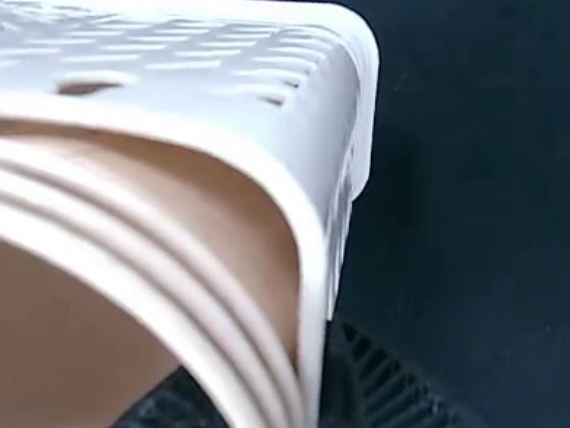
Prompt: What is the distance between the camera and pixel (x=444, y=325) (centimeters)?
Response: The distance between the lens and pixel (x=444, y=325) is 27.3 cm.

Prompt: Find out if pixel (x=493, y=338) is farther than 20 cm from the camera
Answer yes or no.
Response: Yes.

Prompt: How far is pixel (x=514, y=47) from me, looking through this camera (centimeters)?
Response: The distance between the camera and pixel (x=514, y=47) comes out to 27.0 cm.

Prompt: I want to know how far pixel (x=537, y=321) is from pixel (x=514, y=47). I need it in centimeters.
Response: A straight line from pixel (x=537, y=321) to pixel (x=514, y=47) would be 11.5 cm long.

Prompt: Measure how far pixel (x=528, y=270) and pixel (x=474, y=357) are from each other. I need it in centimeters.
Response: The distance of pixel (x=528, y=270) from pixel (x=474, y=357) is about 4.3 cm.

